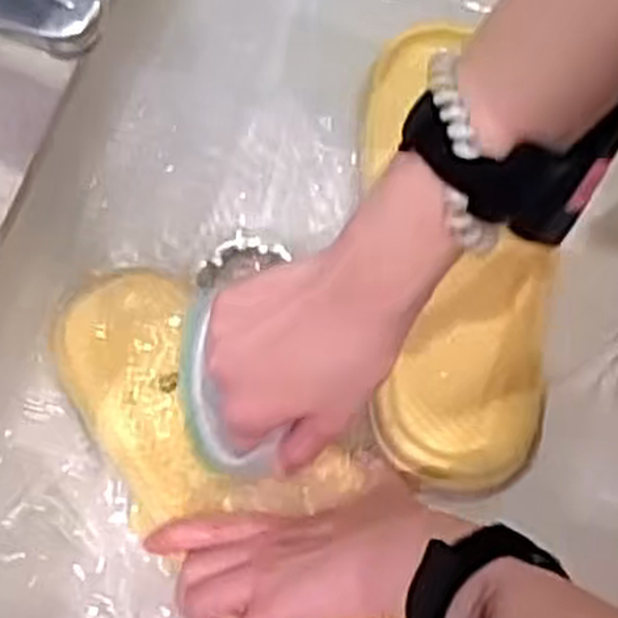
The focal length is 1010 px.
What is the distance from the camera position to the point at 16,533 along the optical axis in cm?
51.0

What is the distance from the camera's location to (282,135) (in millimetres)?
616

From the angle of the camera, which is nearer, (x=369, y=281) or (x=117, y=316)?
(x=369, y=281)

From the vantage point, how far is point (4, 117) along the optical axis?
0.42m

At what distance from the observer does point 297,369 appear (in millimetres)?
435

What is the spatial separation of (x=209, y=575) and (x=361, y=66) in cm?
31.9

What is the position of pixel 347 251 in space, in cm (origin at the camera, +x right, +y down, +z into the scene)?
(1.5, -2.4, 41.7)

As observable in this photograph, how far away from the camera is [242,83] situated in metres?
0.61

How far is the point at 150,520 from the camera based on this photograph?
0.51 meters

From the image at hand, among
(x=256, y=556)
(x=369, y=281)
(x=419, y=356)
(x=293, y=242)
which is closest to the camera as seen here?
(x=369, y=281)

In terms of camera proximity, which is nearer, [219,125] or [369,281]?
[369,281]

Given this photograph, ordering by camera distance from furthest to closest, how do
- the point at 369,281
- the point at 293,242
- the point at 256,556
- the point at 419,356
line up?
the point at 293,242, the point at 419,356, the point at 256,556, the point at 369,281

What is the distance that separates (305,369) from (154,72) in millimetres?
239

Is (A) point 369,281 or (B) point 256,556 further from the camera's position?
(B) point 256,556

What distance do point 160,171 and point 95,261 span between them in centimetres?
6.7

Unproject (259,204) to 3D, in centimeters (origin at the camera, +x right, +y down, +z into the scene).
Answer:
(-3.0, -6.2, 59.8)

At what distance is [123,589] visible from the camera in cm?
51.2

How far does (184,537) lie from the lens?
49.8 centimetres

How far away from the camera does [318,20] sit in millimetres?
611

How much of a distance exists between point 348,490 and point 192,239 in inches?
6.97

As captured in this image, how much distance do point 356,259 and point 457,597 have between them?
13.7cm

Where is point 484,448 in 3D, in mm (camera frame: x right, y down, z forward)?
(86, 68, 507)

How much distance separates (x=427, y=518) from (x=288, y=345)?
9.4 cm
